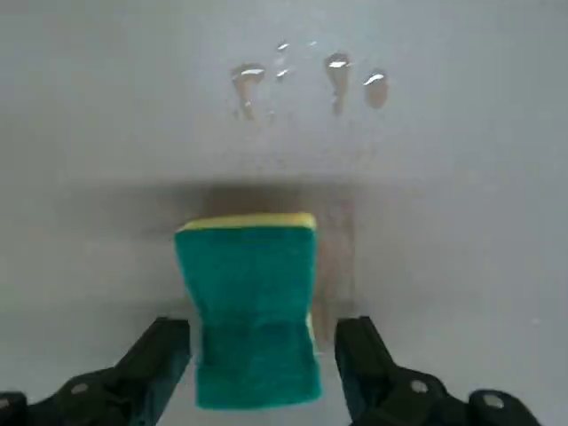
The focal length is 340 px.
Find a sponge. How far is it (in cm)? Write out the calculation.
Pixel: (247, 265)
Endpoints: (244, 216), (255, 408)
Size in pixels = sqrt((255 - 244)^2 + (408 - 216)^2) = 192 px
Real size ≈ 10.1 cm
Depth = focal length * real size / size in pixels = 340 * 10.1 / 192 = 17.9 cm
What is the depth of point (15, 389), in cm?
21.7
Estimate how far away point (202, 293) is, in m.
0.17
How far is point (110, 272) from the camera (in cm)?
19.7
